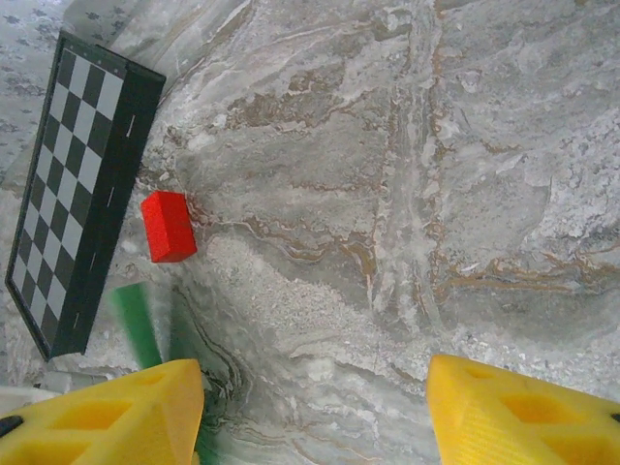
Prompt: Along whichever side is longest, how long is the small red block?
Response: about 66 mm

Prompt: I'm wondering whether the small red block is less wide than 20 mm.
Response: nope

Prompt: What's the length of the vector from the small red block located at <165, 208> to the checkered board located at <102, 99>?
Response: about 150 mm

